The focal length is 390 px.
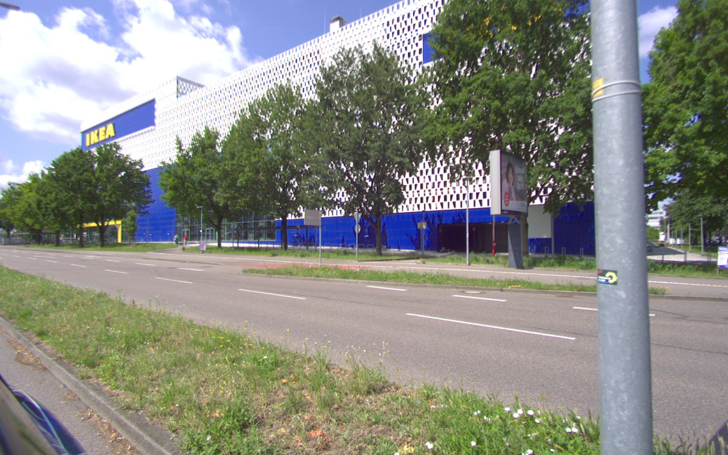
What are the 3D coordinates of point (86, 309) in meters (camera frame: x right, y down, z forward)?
(-5.11, 1.47, 7.08)

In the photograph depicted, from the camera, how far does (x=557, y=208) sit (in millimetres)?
27477

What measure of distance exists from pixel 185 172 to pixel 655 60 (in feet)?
149

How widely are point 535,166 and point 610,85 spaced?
21.3 metres

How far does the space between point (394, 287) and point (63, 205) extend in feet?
221

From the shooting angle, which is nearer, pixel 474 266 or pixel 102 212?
pixel 474 266

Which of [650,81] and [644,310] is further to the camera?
[644,310]

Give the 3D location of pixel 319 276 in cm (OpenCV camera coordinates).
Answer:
(-171, 186, 1501)

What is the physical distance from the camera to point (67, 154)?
61171 mm

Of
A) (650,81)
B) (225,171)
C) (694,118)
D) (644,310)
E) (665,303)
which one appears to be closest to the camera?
(650,81)

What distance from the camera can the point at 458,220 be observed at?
41.7 meters

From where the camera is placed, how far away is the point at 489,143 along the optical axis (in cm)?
2738

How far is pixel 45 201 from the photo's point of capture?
191ft

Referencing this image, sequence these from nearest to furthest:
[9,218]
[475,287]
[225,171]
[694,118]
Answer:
1. [475,287]
2. [694,118]
3. [225,171]
4. [9,218]

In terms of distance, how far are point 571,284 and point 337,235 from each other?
40607 mm

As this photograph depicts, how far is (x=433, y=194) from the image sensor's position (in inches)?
1705

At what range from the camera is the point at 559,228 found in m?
36.0

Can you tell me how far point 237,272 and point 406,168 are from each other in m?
13.4

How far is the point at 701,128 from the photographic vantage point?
18.7 metres

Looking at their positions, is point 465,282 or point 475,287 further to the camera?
point 465,282

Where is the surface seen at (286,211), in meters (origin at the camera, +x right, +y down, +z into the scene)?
(-7.39, -1.51, 36.90)

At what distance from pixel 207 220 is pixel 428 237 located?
26064 millimetres

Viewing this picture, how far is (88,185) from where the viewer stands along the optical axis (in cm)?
5496
